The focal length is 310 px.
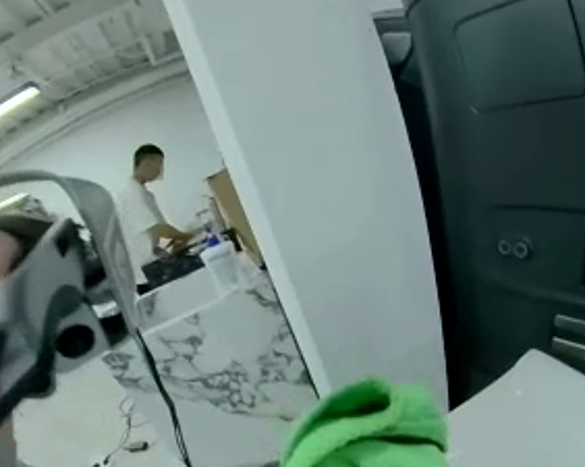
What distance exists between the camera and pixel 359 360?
482 mm

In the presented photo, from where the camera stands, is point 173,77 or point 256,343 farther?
point 173,77

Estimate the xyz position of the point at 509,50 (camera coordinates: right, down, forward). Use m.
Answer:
(0.246, -0.229, 0.318)

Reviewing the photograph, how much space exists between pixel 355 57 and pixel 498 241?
0.328 meters

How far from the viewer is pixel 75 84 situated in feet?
9.586

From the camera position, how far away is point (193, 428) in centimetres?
72.5

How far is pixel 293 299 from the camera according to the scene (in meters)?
0.459

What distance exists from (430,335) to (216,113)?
50.4 cm

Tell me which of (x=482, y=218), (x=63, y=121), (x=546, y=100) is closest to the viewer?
(x=546, y=100)

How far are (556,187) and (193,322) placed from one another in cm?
72.2

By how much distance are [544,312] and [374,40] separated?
454 millimetres

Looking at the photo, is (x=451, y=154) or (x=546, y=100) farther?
(x=451, y=154)

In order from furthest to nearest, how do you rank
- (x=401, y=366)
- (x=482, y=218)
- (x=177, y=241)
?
(x=177, y=241) > (x=401, y=366) > (x=482, y=218)

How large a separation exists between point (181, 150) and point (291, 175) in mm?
3285

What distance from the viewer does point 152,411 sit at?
0.689m

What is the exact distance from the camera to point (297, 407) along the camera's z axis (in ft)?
2.635

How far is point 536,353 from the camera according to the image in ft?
0.808

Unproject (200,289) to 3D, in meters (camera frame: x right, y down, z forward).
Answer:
(-0.326, 0.188, 1.070)

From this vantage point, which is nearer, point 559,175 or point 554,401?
point 554,401

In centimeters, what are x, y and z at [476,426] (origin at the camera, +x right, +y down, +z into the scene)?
(15.8, 15.6, 20.7)

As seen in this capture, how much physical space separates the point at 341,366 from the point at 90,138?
3.698 meters

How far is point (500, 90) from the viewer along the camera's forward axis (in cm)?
34.6

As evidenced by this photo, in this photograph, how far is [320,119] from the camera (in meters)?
0.415
